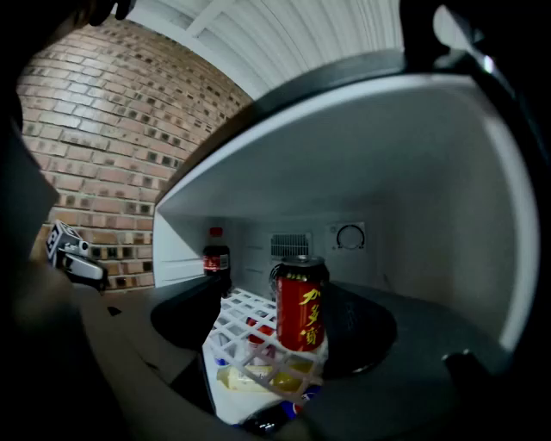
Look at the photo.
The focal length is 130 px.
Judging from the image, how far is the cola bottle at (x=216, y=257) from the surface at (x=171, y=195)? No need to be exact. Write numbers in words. one hundred sixty-five millimetres
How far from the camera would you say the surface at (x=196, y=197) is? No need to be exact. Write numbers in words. one hundred thirty-eight millimetres
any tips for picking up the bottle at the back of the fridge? Grip the body upright, clear the rack first.
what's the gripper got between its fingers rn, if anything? It has a red can with yellow Chinese characters between its dark fingers.
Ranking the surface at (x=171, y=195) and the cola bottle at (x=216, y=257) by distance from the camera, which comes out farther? the cola bottle at (x=216, y=257)
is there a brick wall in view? Yes, there's a brick wall on the left side.
